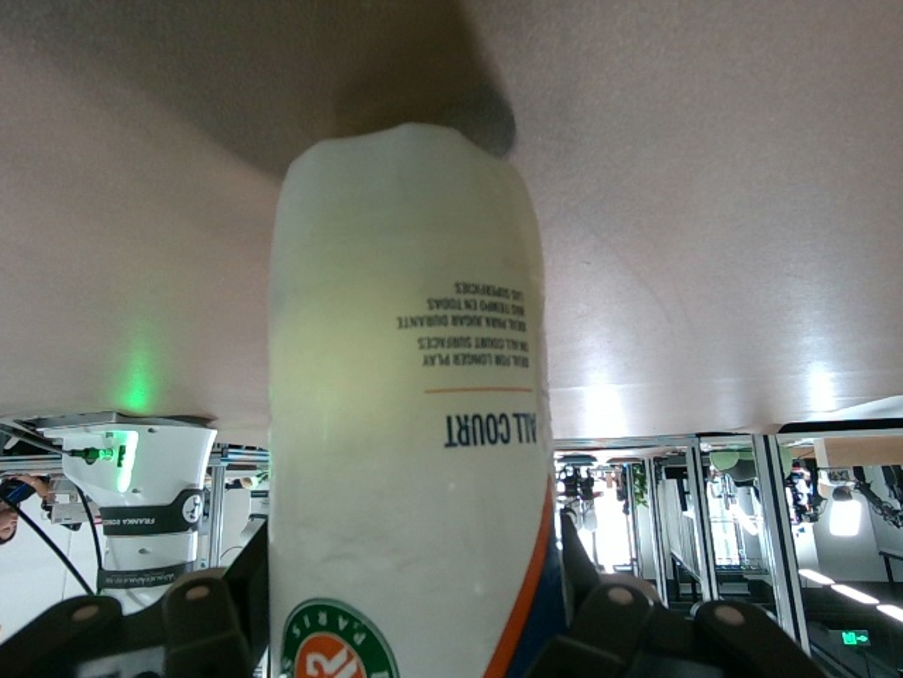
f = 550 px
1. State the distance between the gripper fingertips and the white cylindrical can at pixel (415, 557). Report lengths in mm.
61 millimetres
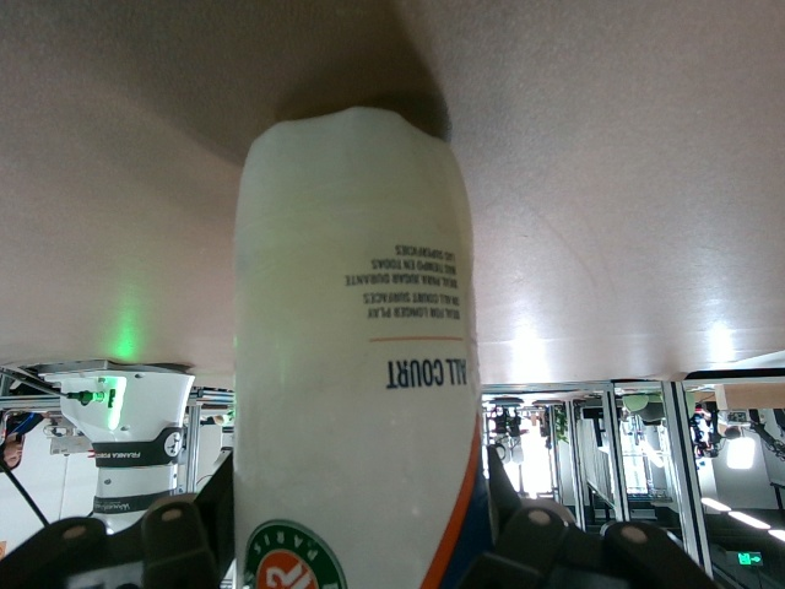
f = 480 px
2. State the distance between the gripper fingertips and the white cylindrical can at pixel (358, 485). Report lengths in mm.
64 millimetres
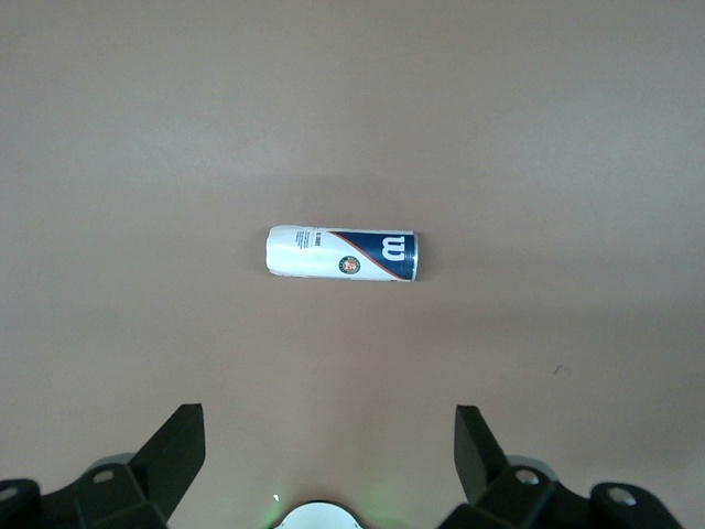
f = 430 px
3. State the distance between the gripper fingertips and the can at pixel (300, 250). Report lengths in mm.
439 millimetres
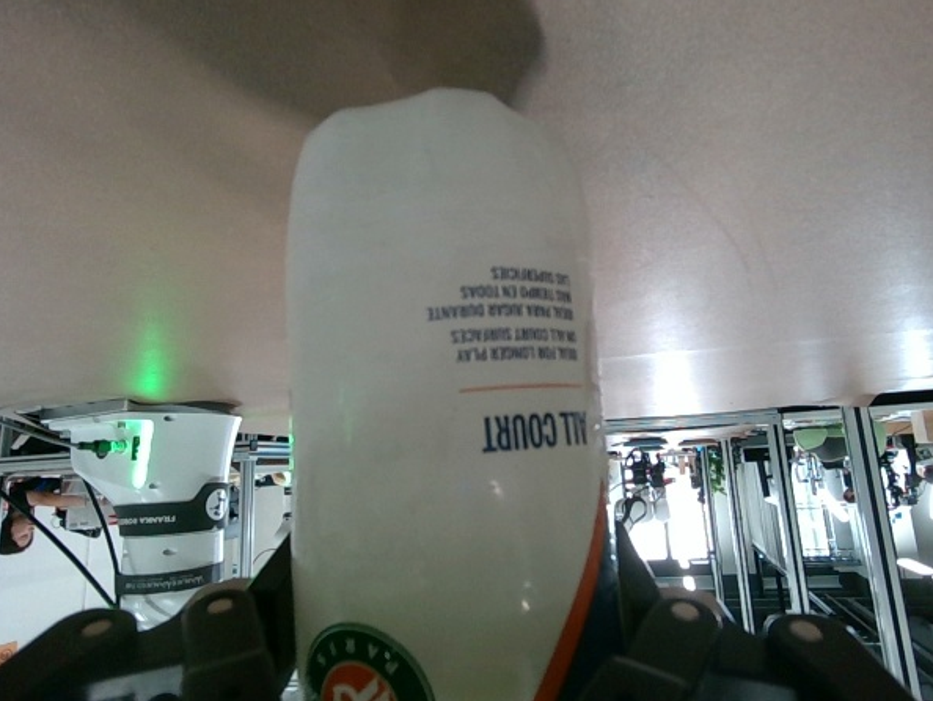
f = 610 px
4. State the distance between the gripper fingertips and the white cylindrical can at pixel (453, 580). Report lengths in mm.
66 millimetres
